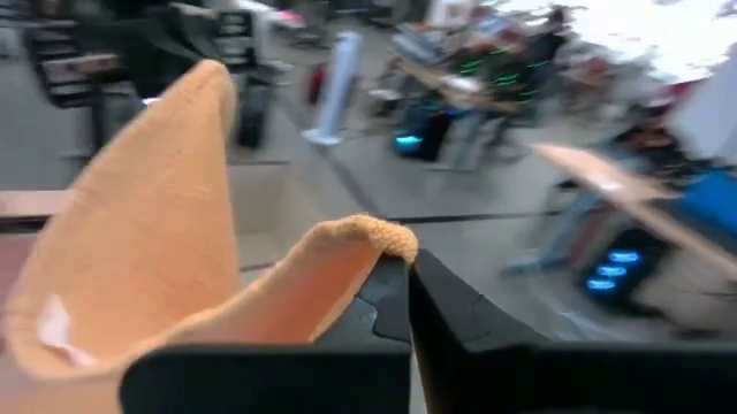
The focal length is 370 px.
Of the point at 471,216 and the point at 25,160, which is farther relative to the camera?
the point at 471,216

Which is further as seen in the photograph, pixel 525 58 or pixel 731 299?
pixel 525 58

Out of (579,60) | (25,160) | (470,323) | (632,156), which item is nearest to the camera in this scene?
(470,323)

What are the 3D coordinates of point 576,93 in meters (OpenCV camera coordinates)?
(2.548, -1.371, 4.496)

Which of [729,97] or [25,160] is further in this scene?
[729,97]

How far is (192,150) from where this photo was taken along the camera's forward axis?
24.1 centimetres

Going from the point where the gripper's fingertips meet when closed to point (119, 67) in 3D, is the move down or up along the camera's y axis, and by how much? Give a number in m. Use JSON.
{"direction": "up", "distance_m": 0.124}

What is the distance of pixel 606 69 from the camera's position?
14.046 feet

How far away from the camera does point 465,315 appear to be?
68 millimetres

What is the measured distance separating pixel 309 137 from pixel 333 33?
7.707 feet

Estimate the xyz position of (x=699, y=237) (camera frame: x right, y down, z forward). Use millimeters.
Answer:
(1681, 154, 1865)

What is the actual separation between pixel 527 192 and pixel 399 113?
1.666 m

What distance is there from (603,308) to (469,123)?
2.084 metres

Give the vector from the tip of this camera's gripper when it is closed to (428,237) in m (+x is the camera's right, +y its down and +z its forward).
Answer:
(0.446, 0.202, 2.600)

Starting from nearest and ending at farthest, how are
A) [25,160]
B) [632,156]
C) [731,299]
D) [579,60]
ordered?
[25,160] < [731,299] < [632,156] < [579,60]

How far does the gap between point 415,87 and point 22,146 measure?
3241 mm

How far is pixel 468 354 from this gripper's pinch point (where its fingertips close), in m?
0.053

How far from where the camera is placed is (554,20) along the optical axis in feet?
12.739

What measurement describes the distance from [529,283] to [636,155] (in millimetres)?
1696

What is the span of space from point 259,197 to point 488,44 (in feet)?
13.219

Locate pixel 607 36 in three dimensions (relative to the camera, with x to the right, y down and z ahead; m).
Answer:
(2.703, -1.911, 4.143)

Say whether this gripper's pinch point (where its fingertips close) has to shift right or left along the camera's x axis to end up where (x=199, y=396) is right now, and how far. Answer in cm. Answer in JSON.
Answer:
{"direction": "left", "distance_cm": 2.6}

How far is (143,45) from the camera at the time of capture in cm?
27.6

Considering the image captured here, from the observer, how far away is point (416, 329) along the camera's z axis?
0.083 meters

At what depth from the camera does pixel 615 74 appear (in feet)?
13.998

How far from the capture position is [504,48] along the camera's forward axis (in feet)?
12.757

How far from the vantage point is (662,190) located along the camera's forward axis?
2372 mm
